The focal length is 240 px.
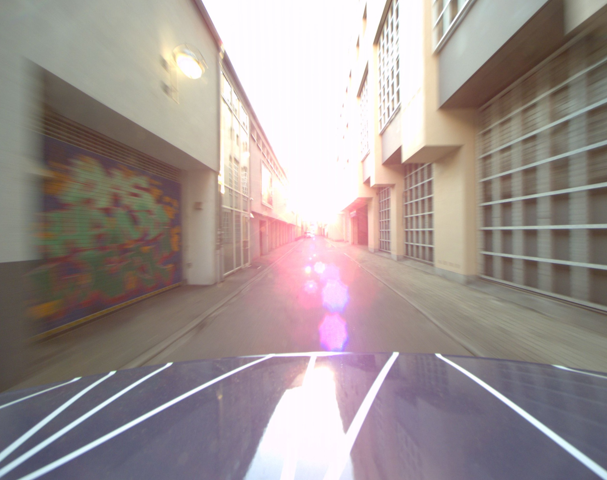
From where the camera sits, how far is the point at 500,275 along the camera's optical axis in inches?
208

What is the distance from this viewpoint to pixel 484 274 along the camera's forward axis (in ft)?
19.3

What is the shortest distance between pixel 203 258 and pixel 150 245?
1530mm

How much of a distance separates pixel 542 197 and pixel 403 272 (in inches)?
198

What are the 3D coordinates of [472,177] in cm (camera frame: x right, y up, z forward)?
(431, 159, 587)

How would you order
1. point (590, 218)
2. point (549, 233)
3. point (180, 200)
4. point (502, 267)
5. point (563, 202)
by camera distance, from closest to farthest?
point (590, 218) → point (563, 202) → point (549, 233) → point (502, 267) → point (180, 200)

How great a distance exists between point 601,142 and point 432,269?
18.6 feet

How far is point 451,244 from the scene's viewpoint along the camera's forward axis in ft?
21.5

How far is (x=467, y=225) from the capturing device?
5.92m

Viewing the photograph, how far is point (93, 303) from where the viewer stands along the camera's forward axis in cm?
444

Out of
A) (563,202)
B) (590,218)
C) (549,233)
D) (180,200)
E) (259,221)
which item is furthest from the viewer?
(259,221)

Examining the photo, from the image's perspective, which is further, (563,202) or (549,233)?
(549,233)

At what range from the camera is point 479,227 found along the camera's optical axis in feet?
19.4

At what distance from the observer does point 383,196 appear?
14695 mm

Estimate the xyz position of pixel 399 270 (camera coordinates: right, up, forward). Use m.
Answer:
(3.77, -1.19, 9.29)

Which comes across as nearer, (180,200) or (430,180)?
(180,200)

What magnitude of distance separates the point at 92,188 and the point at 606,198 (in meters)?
8.19

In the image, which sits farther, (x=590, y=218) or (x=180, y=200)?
(x=180, y=200)

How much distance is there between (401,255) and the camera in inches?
439

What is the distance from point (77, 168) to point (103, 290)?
7.04 feet

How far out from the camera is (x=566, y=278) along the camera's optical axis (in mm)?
3886

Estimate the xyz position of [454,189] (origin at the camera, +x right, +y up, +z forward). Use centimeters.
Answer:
(413, 136, 630)

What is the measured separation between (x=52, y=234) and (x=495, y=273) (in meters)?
8.53
